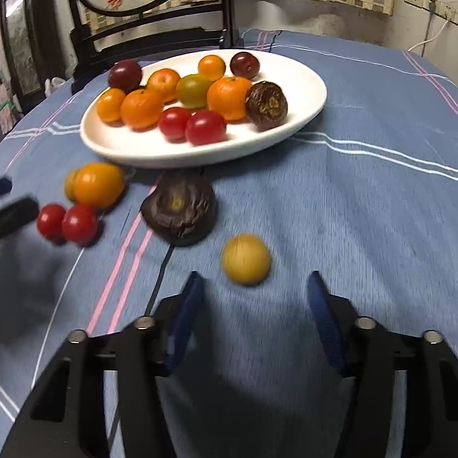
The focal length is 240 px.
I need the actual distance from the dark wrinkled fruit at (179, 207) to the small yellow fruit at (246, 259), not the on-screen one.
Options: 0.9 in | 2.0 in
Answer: 2.0 in
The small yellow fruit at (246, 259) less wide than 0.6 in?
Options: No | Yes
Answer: No
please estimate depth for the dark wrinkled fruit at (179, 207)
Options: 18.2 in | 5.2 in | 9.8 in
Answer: 5.2 in
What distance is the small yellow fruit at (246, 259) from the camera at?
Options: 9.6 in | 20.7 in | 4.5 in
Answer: 4.5 in
